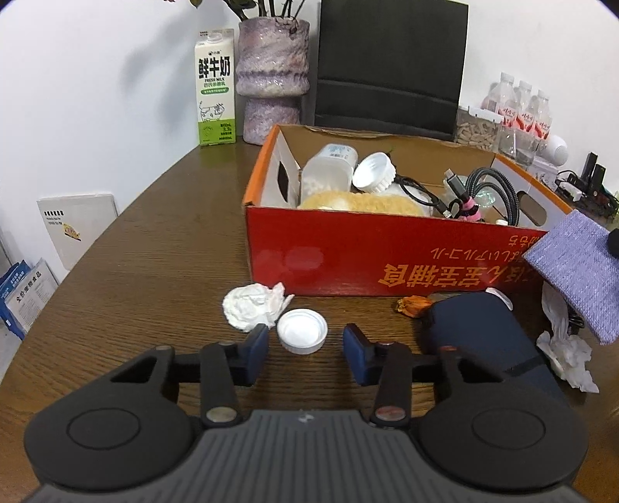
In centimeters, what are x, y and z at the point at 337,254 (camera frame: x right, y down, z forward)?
(1.9, -0.3, 17.9)

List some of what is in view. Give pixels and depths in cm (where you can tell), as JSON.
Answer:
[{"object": "white bottle cap", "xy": [302, 334], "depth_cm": 16.9}, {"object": "red cardboard box", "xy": [348, 255], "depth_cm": 17.9}, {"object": "milk carton", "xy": [216, 89], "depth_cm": 44.6}, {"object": "crumpled tissue", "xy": [253, 308], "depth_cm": 17.5}, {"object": "dark blue case", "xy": [484, 341], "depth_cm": 14.4}, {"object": "cloth", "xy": [577, 271]}]

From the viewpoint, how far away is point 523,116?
0.450 metres

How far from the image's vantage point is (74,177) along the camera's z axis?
2.157 feet

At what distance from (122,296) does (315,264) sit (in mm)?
156

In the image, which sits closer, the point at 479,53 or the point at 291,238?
the point at 291,238

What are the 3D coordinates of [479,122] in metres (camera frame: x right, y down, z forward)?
(0.328, -0.261, 0.433)

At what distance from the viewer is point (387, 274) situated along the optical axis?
0.623ft

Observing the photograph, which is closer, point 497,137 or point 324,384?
point 324,384

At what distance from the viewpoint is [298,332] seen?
0.170 m

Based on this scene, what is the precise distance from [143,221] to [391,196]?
0.841ft

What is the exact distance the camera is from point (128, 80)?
500 millimetres

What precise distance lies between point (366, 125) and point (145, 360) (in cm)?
49.1

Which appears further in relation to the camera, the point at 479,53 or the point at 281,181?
the point at 479,53

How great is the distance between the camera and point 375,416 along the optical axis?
59 mm

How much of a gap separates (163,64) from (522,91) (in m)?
0.822

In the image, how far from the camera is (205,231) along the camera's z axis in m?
0.270

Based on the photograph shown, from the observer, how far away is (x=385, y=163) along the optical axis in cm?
24.4
